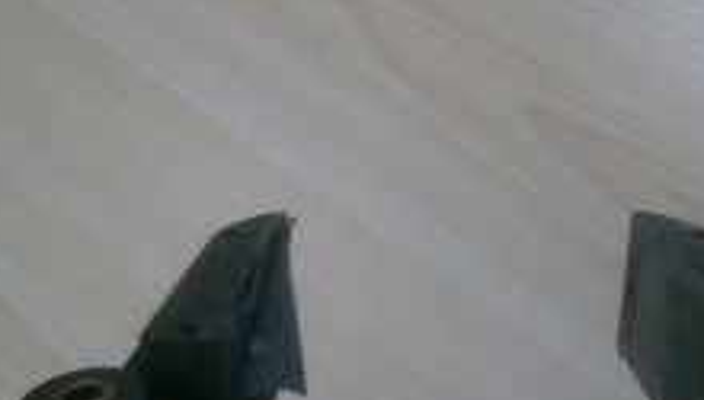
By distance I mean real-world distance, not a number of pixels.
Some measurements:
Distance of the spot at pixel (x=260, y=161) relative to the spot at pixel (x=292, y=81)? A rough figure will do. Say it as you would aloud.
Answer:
thirty-three millimetres
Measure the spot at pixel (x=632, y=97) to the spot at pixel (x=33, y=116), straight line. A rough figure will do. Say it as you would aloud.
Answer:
one hundred ninety-five millimetres
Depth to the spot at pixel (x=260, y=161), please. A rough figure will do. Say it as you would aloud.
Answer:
two hundred eighteen millimetres
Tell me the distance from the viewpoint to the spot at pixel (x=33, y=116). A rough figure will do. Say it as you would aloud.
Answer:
two hundred thirty-five millimetres
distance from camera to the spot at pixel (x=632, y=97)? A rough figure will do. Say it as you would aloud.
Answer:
two hundred nineteen millimetres
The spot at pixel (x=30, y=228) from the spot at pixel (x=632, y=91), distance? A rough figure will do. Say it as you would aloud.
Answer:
one hundred ninety-one millimetres
